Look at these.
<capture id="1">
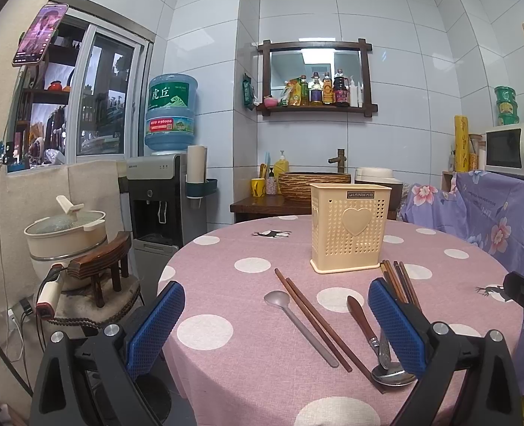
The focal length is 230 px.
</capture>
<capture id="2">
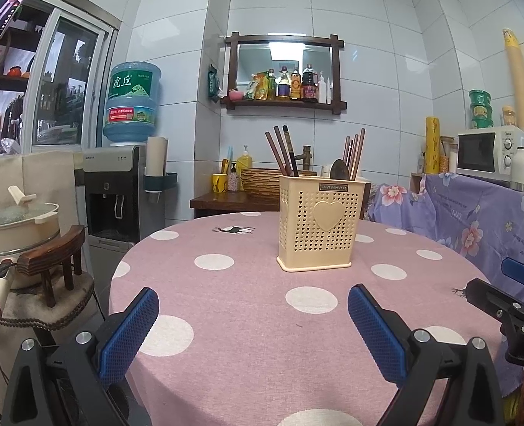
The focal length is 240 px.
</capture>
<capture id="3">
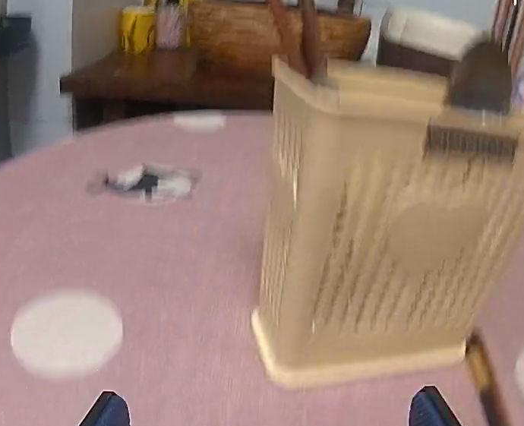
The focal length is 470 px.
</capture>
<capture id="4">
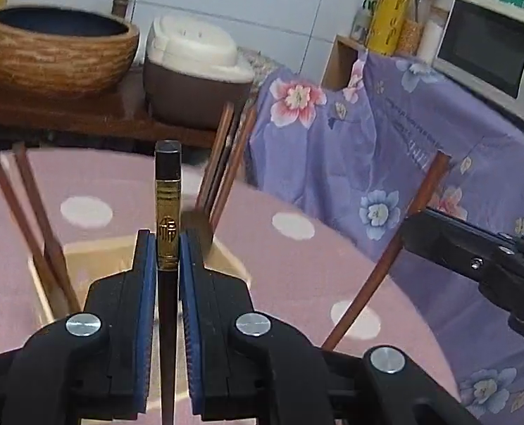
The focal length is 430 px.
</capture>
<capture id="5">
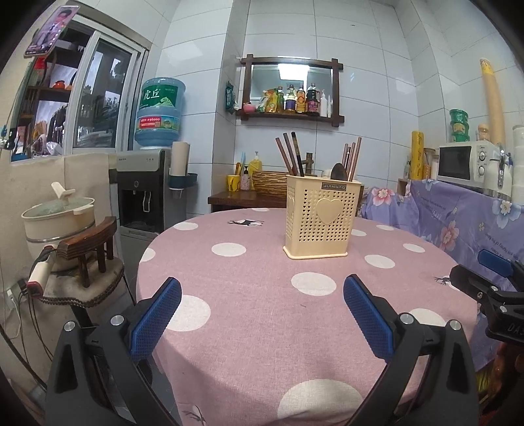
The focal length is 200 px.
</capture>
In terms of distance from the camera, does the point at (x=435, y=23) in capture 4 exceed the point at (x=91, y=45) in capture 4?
yes
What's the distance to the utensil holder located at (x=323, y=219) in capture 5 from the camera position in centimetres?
Around 36.5 centimetres.
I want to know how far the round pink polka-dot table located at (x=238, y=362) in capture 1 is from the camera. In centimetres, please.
I'd estimate 20.1 centimetres.
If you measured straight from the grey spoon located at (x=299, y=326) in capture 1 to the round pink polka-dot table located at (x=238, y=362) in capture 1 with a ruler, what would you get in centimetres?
9.1 centimetres
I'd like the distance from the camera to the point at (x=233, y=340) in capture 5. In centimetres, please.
Approximately 17.9 centimetres.
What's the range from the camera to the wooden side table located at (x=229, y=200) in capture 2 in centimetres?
About 109.3 centimetres.
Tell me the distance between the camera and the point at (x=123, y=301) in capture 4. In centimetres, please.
Depth: 8.8 centimetres.
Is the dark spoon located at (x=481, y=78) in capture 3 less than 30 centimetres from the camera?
yes
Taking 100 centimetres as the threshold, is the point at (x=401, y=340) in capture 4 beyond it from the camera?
no
